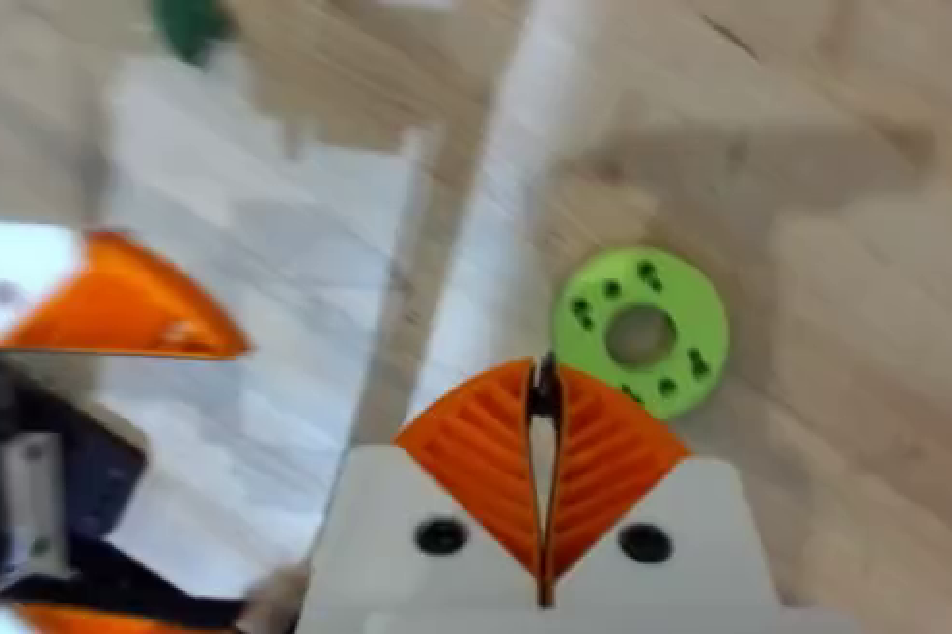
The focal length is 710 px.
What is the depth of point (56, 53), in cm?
37.3
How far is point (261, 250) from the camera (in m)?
0.39
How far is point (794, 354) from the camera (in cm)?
37.2
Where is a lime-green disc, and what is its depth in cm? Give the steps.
Pixel: (636, 277)
Opposite edges: (568, 280), (720, 367)
Span in pixels = √((720 - 568)² + (367 - 280)²) = 175 px
True span ≈ 9.0 cm
Depth = focal length · true span / span in pixels = 710 · 9.0 / 175 = 36.5 cm
